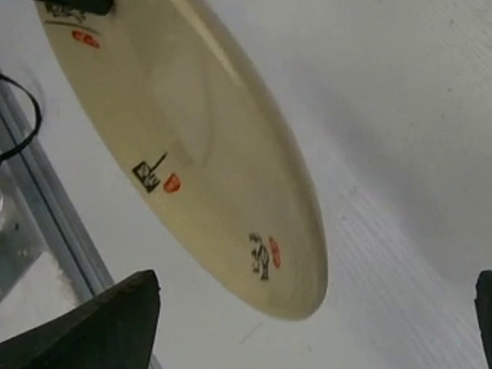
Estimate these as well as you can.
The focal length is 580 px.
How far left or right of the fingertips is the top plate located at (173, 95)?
5.5 centimeters left to line up with the top plate located at (173, 95).
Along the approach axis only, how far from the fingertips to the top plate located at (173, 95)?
9.8 centimeters forward.
